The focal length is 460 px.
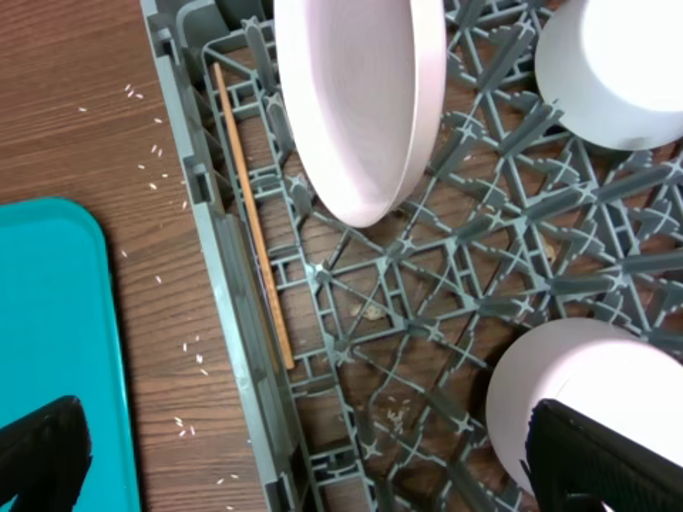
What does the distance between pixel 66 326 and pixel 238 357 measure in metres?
0.191

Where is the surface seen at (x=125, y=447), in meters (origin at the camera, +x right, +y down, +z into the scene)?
(-0.164, 0.145, 0.337)

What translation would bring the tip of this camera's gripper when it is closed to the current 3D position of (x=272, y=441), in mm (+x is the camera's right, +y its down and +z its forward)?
(-31, 70, 162)

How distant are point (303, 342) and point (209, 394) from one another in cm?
8.5

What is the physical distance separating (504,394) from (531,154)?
0.179 meters

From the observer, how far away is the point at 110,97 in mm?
373

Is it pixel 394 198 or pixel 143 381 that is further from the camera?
pixel 143 381

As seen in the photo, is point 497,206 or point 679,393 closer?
point 679,393

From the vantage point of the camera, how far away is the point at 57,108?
372mm

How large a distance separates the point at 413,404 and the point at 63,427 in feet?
0.966

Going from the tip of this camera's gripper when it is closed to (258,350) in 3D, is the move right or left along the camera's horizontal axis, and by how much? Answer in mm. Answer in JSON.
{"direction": "left", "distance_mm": 44}

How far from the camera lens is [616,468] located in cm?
7.2

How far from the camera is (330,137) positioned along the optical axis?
0.300 m

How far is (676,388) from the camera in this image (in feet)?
0.846

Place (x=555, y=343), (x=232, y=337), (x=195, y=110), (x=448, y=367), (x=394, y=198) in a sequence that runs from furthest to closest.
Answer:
(x=448, y=367), (x=195, y=110), (x=555, y=343), (x=232, y=337), (x=394, y=198)

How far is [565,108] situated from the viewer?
30.8 centimetres

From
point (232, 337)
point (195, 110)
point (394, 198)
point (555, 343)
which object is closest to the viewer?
point (394, 198)

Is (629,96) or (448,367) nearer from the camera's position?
(629,96)

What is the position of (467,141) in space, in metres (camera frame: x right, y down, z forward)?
(0.083, -0.077, 0.316)

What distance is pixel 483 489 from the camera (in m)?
0.298

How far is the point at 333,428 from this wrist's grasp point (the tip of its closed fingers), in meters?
0.263

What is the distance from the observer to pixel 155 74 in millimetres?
374

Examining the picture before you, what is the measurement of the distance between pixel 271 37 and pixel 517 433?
0.326m

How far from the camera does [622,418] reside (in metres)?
0.256

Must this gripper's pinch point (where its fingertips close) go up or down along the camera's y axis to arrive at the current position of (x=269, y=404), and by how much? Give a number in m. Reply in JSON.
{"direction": "down", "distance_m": 0.053}

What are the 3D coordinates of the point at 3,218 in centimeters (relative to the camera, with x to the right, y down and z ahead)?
(-27.4, -3.1, 35.1)

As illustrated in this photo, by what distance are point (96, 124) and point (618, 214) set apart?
413 millimetres
